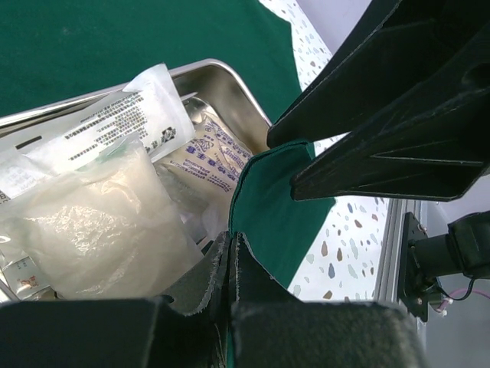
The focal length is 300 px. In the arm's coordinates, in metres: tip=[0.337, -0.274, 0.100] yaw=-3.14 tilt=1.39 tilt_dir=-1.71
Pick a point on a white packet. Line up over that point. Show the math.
White packet: pixel (101, 228)
Going straight down, the gripper lands at: (178, 260)
Gap right in the image ≈ -0.051 m
Gap up in the image ≈ 0.005 m
Image right, in the arm's axes = (cos(yaw), sin(yaw)) = (cos(-3.14), sin(-3.14)) = (-1.000, -0.002)
Image up, in the arm's axes = (-sin(yaw), cos(yaw)) = (0.002, -1.000)
Move = gap right · image right + gap up · image up = -0.051 · (-1.000, -0.002) + 0.005 · (0.002, -1.000) = (0.051, -0.005) m
Goal = tip + move = (0.337, -0.274) + (0.051, -0.005) = (0.388, -0.279) m
Length of the move = √(0.051² + (-0.005)²) = 0.051 m
Lined up already (within 0.02 m)? 0.051 ≥ 0.02, so no
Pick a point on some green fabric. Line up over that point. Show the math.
Green fabric: pixel (66, 49)
Going straight down, the gripper lands at: (178, 260)
Gap right in the image ≈ -0.099 m
Gap up in the image ≈ 0.148 m
Image right, in the arm's axes = (cos(yaw), sin(yaw)) = (cos(-3.14), sin(-3.14)) = (-1.000, -0.002)
Image up, in the arm's axes = (-sin(yaw), cos(yaw)) = (0.002, -1.000)
Move = gap right · image right + gap up · image up = -0.099 · (-1.000, -0.002) + 0.148 · (0.002, -1.000) = (0.099, -0.148) m
Goal = tip + move = (0.337, -0.274) + (0.099, -0.148) = (0.436, -0.422) m
Length of the move = √(0.099² + (-0.148)²) = 0.178 m
Lined up already (within 0.02 m)? 0.178 ≥ 0.02, so no
